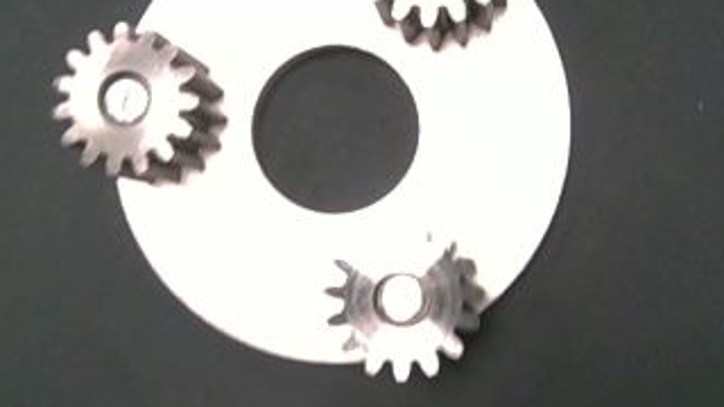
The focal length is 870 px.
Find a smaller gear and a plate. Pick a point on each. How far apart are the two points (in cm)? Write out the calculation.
Smaller gear: pixel (401, 313), depth ≈ 24.7 cm
Plate: pixel (510, 202), depth ≈ 24.4 cm
Gap in the image plane ≈ 4.4 cm
Depth gap = 24.7 − 24.4 = 0.3 cm
Total distance = √(gap in the image plane² + depth gap²) = √(4.4² + 0.3²) = 4.4 cm
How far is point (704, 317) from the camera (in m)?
0.25
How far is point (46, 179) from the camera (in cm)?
26.4
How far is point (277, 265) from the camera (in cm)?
25.0
